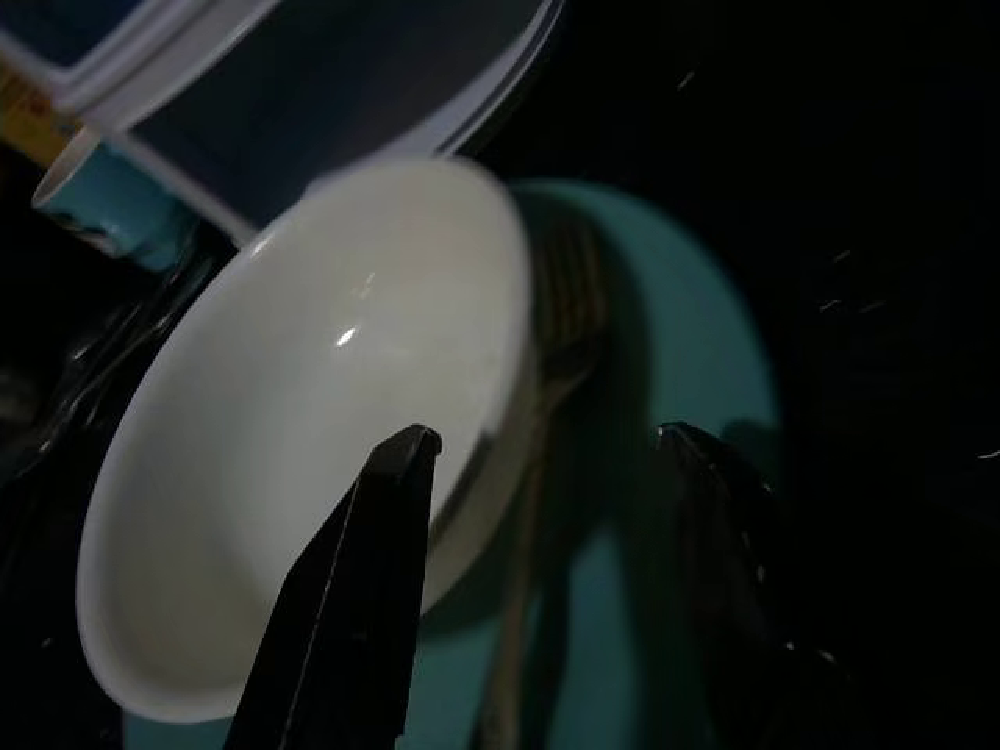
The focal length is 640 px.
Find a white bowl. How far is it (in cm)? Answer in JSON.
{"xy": [313, 439], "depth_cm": 20.6}
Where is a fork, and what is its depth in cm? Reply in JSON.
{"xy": [569, 366], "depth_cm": 16.2}
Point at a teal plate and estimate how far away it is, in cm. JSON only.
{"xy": [689, 346], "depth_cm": 15.7}
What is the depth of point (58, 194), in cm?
37.7
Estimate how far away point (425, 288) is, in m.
0.200
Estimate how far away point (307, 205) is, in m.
0.204
